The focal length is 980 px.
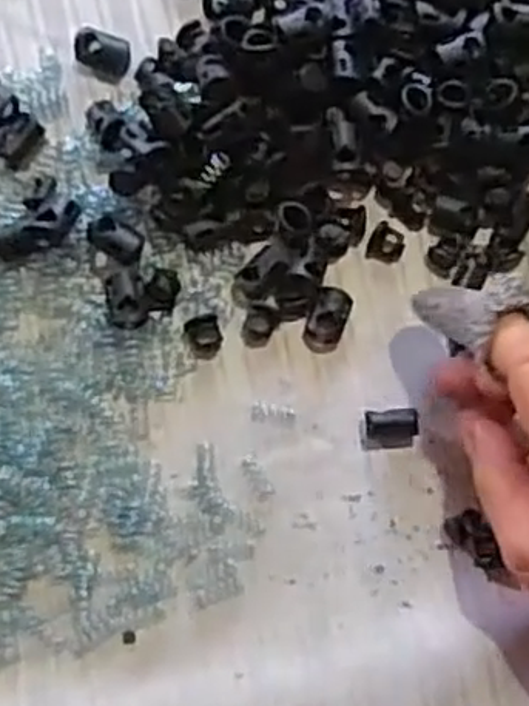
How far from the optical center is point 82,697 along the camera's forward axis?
34.9 cm

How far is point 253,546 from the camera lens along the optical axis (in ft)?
1.18

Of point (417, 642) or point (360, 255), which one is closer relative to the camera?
point (417, 642)

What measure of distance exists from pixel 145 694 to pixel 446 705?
10.7cm

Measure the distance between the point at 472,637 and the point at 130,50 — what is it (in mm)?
257

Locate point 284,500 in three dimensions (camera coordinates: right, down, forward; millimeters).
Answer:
(8, 55, 364)

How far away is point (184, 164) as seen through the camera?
1.224 ft

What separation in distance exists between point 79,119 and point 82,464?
132 millimetres

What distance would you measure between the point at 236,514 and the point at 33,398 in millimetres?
84

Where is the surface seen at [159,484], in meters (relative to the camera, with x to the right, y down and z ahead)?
(-0.037, 0.049, 0.365)

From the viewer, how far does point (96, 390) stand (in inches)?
14.66

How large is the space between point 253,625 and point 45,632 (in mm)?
73

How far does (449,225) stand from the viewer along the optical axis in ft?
1.25

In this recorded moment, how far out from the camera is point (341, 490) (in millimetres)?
364

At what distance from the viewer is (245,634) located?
1.152 feet

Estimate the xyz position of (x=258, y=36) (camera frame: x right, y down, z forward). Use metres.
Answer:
(-0.001, -0.114, 0.372)

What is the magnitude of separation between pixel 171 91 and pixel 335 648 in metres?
0.21

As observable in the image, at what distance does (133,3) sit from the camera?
406 mm

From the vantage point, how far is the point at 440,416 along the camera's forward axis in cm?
36.9
